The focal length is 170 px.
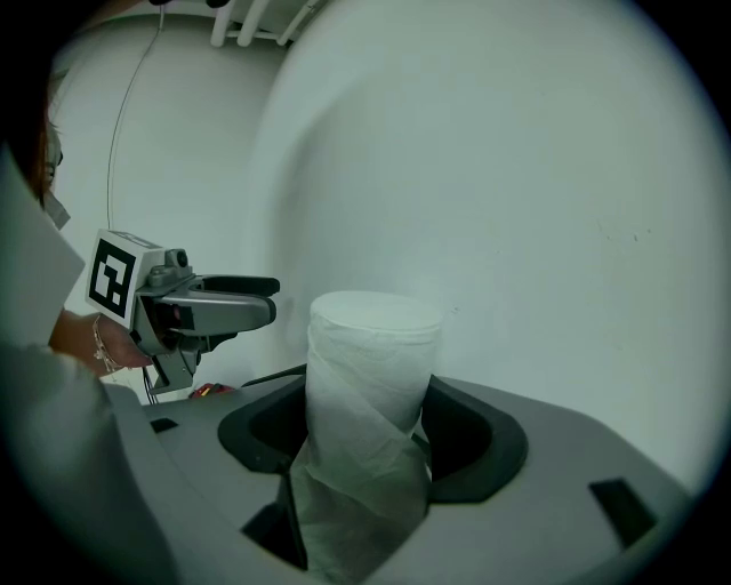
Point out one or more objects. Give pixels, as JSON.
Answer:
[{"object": "white toilet paper roll", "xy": [372, 390]}]

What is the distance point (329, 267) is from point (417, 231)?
92 mm

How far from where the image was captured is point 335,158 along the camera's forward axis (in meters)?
0.144

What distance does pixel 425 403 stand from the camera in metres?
0.073

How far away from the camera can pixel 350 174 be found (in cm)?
13.2

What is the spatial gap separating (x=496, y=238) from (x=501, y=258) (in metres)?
0.011

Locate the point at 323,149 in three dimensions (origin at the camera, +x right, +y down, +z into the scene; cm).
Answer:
(-4.7, -15.7, 15.5)

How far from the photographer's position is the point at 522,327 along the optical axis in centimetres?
6.6

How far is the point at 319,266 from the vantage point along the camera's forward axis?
0.174m

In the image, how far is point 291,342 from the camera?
0.787 feet

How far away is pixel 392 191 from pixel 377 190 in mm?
13

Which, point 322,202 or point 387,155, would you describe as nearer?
point 387,155

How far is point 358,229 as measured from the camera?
0.130m

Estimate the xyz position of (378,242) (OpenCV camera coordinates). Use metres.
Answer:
(0.009, -0.034, 0.118)

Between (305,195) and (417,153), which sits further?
(305,195)

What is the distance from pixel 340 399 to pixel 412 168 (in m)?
0.135

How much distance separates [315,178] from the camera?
0.555 feet
